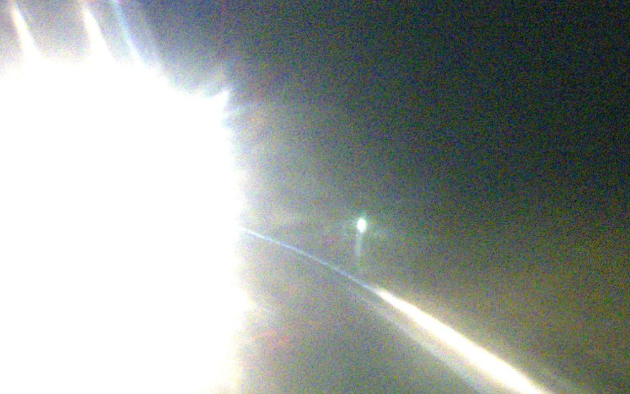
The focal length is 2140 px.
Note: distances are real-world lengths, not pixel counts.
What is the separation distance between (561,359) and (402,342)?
2.81m

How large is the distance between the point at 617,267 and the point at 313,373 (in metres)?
8.54

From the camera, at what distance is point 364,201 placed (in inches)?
1787

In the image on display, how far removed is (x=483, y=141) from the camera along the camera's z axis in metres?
54.6

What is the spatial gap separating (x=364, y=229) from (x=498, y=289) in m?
15.1

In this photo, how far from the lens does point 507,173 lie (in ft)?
166

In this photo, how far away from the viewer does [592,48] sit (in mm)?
45862

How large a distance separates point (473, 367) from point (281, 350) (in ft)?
6.13

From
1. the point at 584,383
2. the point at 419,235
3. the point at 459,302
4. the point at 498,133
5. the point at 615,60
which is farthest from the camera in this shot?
the point at 498,133

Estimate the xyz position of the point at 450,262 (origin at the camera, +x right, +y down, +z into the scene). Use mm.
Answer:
(2416, 1165, 38183)

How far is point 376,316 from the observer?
25.7 meters

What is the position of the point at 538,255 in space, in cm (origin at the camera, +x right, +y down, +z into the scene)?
(338, 87, 3234)

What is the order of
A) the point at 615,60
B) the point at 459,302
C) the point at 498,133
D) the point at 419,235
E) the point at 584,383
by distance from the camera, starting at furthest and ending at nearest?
the point at 498,133 > the point at 419,235 > the point at 615,60 > the point at 459,302 > the point at 584,383

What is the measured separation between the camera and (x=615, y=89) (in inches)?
1589

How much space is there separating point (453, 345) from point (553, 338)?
1.06 metres

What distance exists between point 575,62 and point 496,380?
2902 centimetres

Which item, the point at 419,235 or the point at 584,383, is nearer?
the point at 584,383

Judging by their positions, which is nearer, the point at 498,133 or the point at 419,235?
the point at 419,235

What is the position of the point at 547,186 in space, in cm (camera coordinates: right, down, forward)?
(449, -20, 4128)

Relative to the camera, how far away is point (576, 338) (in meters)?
22.1

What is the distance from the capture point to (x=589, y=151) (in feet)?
141

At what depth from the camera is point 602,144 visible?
4086 cm
